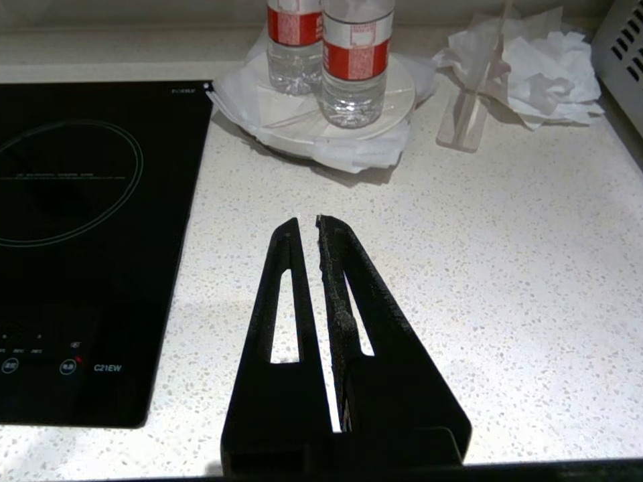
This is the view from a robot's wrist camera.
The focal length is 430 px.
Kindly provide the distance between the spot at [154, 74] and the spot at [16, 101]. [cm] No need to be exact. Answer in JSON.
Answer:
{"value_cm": 17}
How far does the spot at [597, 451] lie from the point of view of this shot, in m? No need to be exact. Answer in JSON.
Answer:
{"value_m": 0.30}
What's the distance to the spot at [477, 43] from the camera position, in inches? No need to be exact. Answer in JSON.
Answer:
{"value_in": 20}
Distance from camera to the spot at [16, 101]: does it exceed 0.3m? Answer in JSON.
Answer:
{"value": true}
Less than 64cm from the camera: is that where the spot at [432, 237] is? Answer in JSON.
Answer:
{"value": true}
